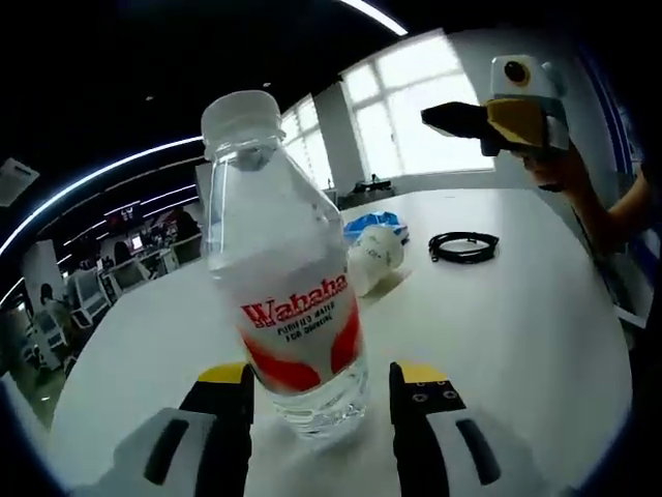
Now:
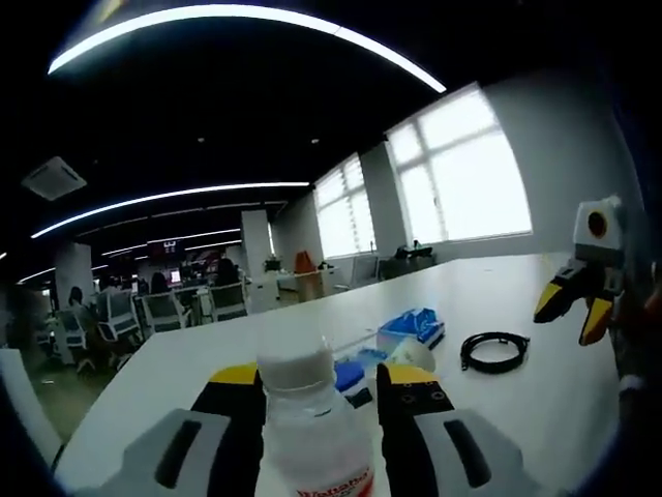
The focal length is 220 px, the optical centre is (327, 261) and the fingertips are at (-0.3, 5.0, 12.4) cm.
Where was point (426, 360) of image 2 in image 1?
[393, 246]
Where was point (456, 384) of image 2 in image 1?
[428, 274]
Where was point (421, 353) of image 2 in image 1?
[387, 237]
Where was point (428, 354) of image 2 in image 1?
[395, 240]
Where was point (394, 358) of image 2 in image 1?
[359, 241]
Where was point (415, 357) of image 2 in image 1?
[381, 240]
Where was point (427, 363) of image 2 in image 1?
[395, 249]
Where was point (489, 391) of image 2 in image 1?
[463, 279]
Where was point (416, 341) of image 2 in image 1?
[380, 228]
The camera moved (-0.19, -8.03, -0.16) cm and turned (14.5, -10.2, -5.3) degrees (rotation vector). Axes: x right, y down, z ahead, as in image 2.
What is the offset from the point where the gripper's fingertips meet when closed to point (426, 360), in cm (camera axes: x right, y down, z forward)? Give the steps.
Match in image 1: (393, 246)
Lens distortion: too large to triangulate
Depth ~ 25.3 cm
Right of the camera ~ 13.4 cm
Down from the camera ~ 13.3 cm
Offset = (right, down, depth) - fingertips = (13.4, 13.3, 25.3) - (-0.3, 5.0, 12.4) = (13.7, 8.3, 12.9) cm
Between the fingers? no
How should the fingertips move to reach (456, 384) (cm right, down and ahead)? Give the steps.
Match in image 1: (428, 274)
Lens distortion: too large to triangulate
Depth ~ 24.5 cm
Right of the camera ~ 19.0 cm
Down from the camera ~ 18.1 cm
Offset = (right, down, depth) - fingertips = (19.0, 18.1, 24.5) - (-0.3, 5.0, 12.4) = (19.3, 13.1, 12.1) cm
Between the fingers? no
